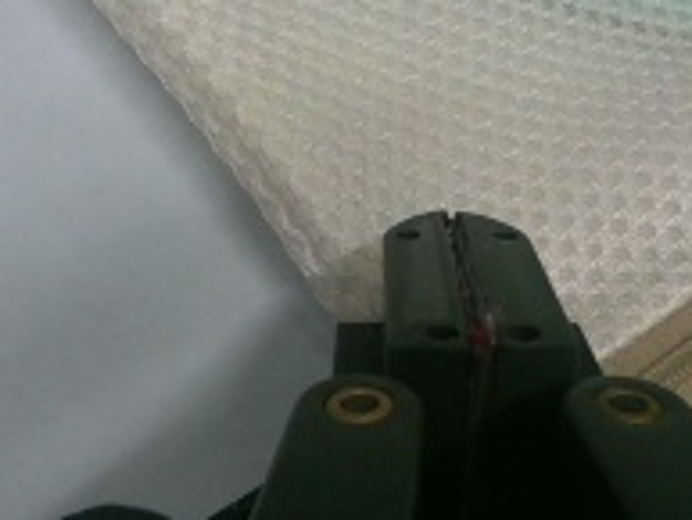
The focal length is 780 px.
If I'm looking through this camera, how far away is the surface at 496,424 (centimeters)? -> 7.6
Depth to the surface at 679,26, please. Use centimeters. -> 15.1
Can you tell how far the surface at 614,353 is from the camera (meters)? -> 0.103
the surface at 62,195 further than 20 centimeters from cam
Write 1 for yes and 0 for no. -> 0
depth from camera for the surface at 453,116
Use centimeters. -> 13.2
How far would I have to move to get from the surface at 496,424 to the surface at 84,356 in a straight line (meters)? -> 0.062
